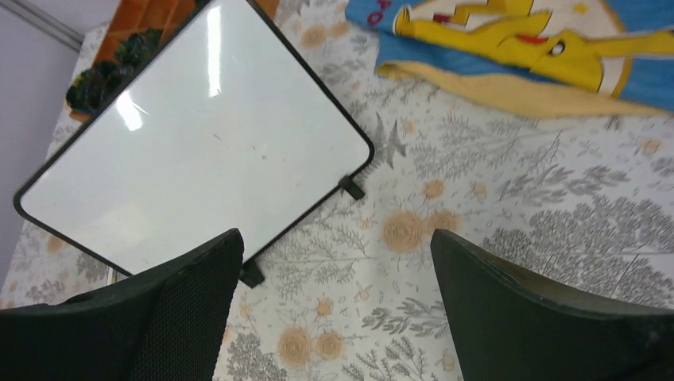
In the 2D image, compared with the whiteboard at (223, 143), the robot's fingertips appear lower.
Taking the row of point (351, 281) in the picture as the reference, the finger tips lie above it.
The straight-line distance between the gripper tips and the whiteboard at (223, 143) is 22 centimetres.
